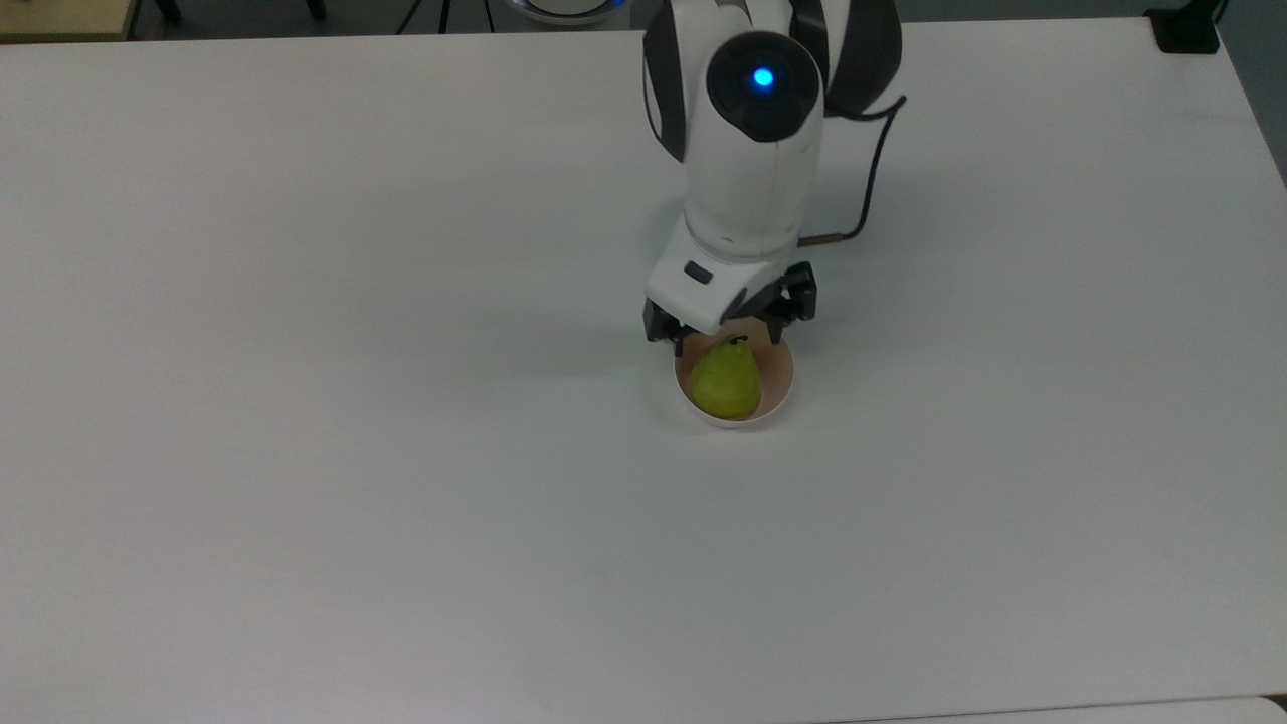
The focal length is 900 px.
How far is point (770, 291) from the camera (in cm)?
71.0
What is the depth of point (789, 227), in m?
0.624
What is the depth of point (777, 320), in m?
0.798
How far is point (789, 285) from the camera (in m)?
0.760
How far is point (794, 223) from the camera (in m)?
0.627
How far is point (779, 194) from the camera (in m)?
0.570
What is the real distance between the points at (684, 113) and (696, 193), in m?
0.053
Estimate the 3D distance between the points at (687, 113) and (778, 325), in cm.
27.8
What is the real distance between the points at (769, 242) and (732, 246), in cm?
2.6
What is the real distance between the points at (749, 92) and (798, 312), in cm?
30.5
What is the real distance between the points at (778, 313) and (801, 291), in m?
0.038
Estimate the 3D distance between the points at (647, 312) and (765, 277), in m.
0.164
